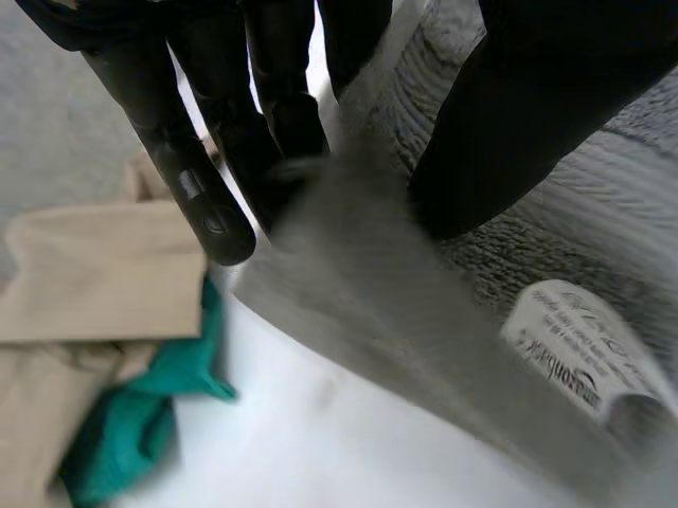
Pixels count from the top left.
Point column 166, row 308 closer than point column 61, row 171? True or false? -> true
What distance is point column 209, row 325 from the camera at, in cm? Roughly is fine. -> 31
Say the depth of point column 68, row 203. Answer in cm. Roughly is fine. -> 62
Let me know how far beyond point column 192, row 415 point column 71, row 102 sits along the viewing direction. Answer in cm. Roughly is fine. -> 28
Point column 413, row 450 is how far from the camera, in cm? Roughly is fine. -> 23
